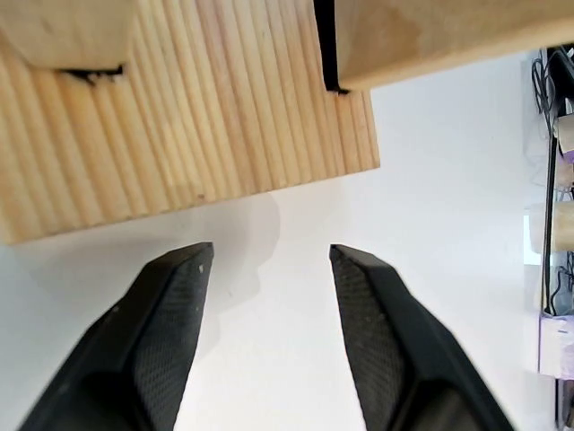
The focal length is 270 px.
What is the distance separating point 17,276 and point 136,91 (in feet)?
0.203

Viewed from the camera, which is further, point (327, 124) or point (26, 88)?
point (327, 124)

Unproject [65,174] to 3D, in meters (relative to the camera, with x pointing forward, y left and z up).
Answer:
(0.068, 0.054, 0.014)

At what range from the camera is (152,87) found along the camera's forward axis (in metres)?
0.078

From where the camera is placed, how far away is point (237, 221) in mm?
119

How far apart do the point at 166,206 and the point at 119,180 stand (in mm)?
13

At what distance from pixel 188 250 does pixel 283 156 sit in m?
0.048

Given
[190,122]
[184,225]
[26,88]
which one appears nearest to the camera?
[26,88]

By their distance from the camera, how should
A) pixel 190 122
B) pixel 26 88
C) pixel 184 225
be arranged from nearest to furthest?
pixel 26 88 < pixel 190 122 < pixel 184 225

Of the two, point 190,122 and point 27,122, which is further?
point 190,122

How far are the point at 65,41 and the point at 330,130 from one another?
8.7 cm

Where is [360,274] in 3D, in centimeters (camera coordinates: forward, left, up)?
(7.3, -2.1, -1.1)

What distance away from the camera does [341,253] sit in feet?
0.315

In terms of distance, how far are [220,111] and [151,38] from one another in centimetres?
2.6

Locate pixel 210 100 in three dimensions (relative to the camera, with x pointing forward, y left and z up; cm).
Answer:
(8.7, 2.3, 4.2)

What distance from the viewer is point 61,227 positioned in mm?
68

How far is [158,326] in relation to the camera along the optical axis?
0.198 ft

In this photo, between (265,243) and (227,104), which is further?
(265,243)

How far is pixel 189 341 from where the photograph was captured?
0.081 metres

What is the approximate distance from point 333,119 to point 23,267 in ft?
0.381

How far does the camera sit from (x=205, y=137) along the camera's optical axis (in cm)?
8.7

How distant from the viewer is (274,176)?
3.94 inches

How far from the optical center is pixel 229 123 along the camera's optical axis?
0.091m
